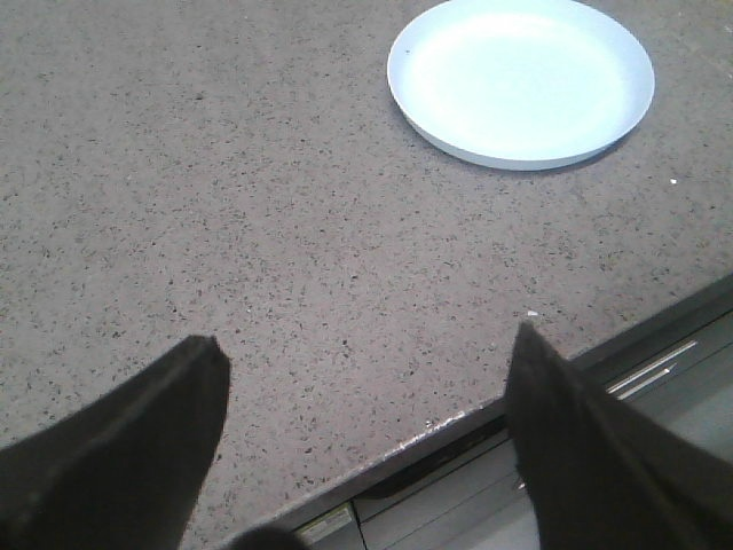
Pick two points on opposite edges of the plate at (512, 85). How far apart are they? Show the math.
Physical span ≈ 17.9 cm
Opposite edges: (389, 84), (653, 84)
Apparent span = 653 - 389 = 264 px
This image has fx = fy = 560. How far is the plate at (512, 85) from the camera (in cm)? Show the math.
Depth = focal length * physical span / apparent span = 560 * 17.9 / 264 = 38.0 cm
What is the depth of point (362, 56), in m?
0.444
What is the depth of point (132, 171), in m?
0.385
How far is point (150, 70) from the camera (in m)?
0.448
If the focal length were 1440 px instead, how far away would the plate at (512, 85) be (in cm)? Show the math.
Depth = focal length * physical span / apparent span = 1440 * 17.9 / 264 = 97.6 cm
